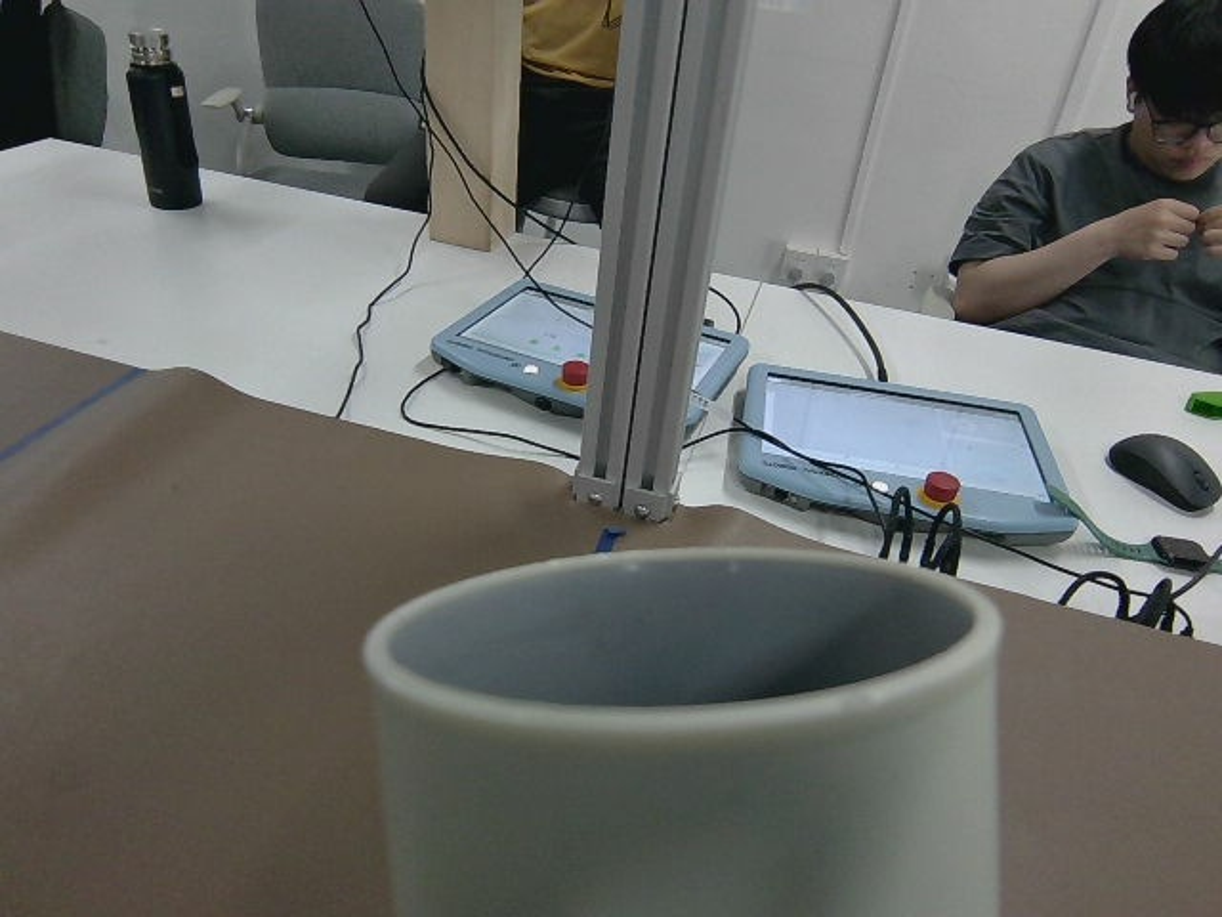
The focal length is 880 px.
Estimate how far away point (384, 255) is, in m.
1.19
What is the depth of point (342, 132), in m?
2.34
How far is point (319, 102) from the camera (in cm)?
232.4
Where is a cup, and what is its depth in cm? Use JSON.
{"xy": [697, 730], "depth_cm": 10.4}
